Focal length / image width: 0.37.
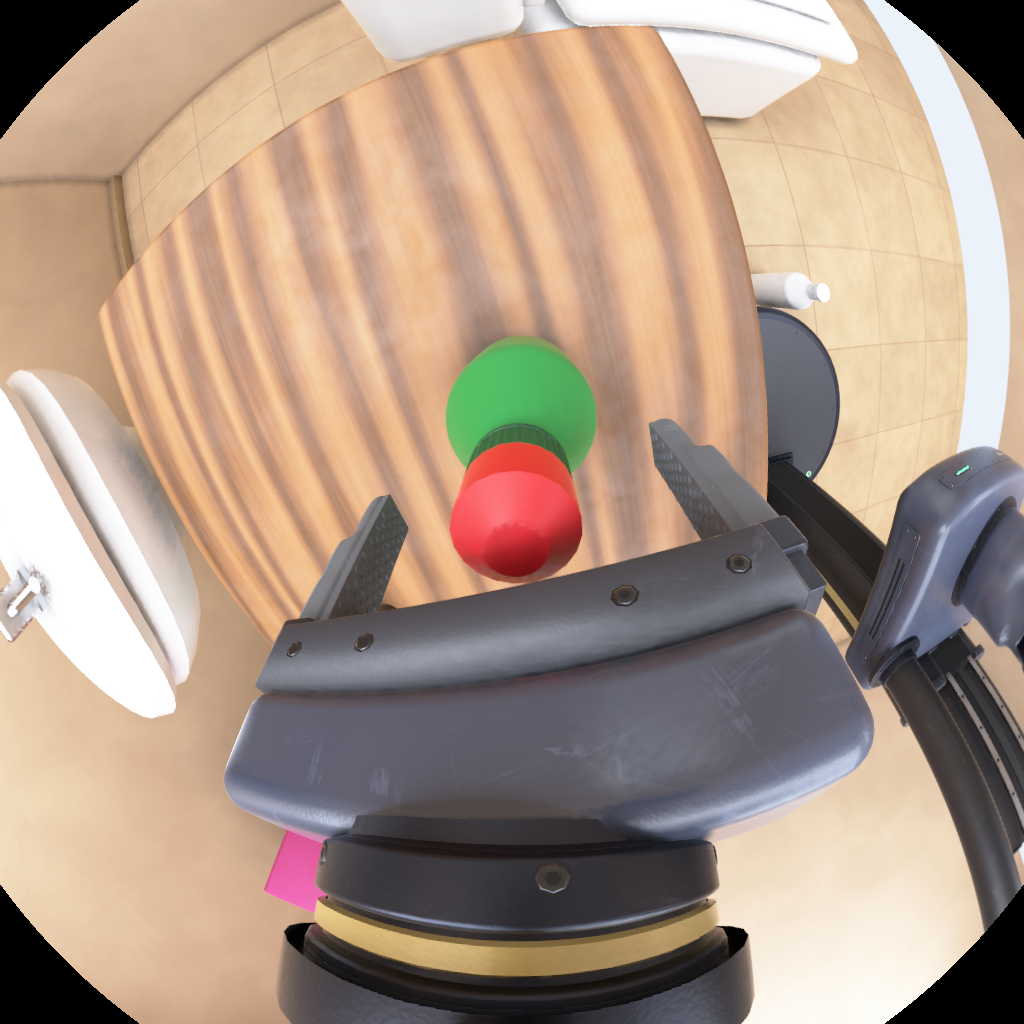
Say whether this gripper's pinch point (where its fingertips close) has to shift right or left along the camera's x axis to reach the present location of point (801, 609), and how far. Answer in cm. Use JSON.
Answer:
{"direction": "right", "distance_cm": 4.4}

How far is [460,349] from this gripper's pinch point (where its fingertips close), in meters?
0.133

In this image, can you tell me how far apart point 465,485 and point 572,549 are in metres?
0.032

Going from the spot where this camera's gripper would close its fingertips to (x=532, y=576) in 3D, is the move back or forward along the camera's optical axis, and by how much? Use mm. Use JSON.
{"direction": "back", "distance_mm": 59}

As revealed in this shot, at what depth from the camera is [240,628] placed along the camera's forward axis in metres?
1.226

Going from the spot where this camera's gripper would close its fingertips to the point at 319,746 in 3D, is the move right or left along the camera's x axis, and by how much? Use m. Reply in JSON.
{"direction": "left", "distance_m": 0.035}

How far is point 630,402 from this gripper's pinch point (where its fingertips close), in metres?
0.142

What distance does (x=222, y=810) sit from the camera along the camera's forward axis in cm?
77.7

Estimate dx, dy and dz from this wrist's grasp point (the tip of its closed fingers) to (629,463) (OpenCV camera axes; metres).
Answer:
(0.085, -0.023, 0.121)

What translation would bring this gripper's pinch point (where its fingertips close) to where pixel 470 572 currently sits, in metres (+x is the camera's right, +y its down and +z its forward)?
(-0.040, 0.067, 0.178)

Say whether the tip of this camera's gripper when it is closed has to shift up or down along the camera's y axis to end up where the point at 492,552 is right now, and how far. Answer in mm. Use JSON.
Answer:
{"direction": "down", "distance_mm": 23}

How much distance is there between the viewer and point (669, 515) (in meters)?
0.297

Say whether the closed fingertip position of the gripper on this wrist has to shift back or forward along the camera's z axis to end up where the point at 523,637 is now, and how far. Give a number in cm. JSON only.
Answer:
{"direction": "back", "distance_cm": 9.6}

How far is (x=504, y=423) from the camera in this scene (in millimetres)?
132

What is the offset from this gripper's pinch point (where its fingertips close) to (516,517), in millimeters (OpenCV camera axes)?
(-2, 15, -70)

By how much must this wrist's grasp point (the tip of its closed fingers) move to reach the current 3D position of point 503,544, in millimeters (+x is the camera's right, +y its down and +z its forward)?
(-5, 21, -67)

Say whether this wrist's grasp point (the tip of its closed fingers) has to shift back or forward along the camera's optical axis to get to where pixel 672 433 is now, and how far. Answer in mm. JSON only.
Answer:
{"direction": "back", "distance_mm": 30}

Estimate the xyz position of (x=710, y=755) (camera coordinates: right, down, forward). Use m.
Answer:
(0.023, 0.028, 0.034)

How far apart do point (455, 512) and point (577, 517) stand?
30mm

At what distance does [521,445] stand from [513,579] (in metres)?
0.036
